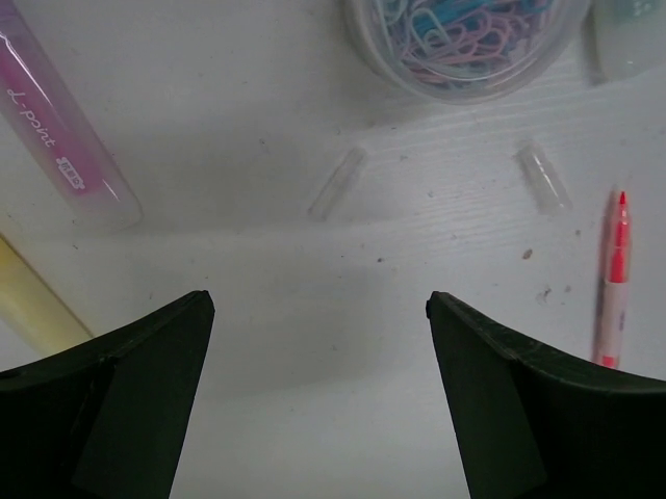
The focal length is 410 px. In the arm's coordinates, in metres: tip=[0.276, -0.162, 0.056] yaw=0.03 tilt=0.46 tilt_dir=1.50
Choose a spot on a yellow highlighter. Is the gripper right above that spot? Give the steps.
Yellow highlighter: at (31, 309)
Spot straight below the gripper: (318, 252)
Gap right in the image ≈ -0.131 m
Gap up in the image ≈ -0.020 m
Image right, in the arm's axes = (cos(yaw), sin(yaw)) = (cos(0.03), sin(0.03)) = (1.000, 0.030)
Image up, in the arm's axes = (-sin(yaw), cos(yaw)) = (-0.030, 1.000)
Move = gap right × image right + gap up × image up = -0.131 × (1.000, 0.030) + (-0.020) × (-0.030, 1.000) = (-0.130, -0.024) m
New position = tip + move = (0.276, -0.162) + (-0.130, -0.024) = (0.146, -0.186) m
Length of the move = √((-0.130)² + (-0.024)²) = 0.132 m
Lined up (within 0.02 m)? 0.132 ≥ 0.02, so no
